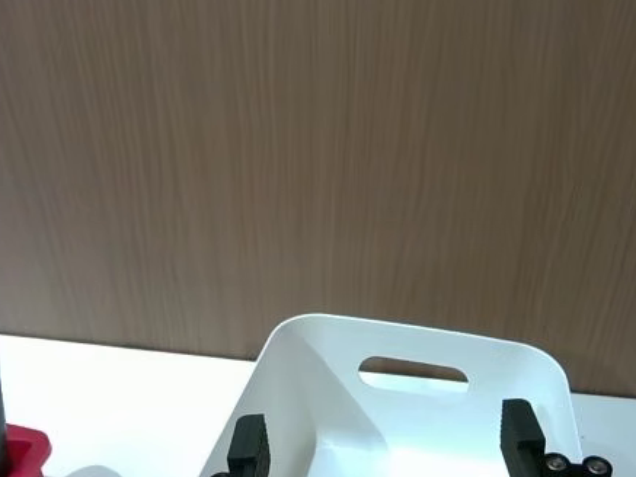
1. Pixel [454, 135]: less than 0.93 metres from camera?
yes
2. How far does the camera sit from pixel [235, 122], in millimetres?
427
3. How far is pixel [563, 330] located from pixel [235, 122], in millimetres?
317
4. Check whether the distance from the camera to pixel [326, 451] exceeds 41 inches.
no
